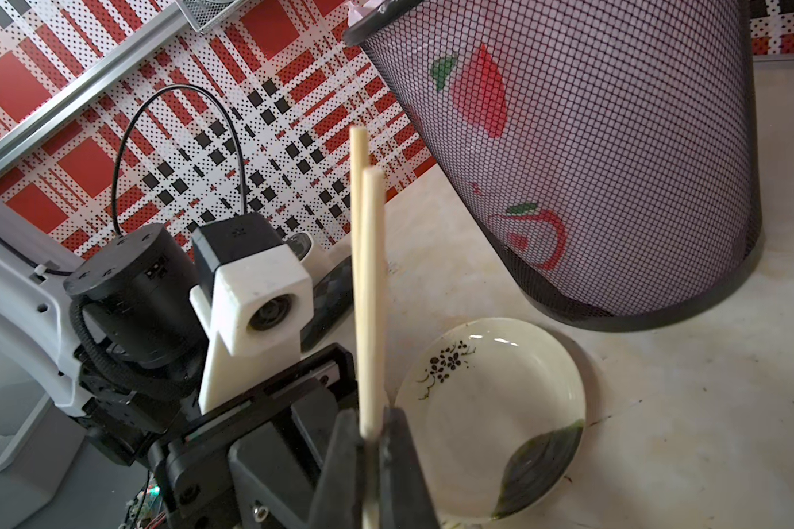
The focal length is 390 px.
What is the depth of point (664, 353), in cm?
26.4
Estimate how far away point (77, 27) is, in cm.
57.3
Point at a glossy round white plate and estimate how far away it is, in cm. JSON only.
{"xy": [492, 396], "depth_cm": 31.0}
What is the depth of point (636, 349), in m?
0.275
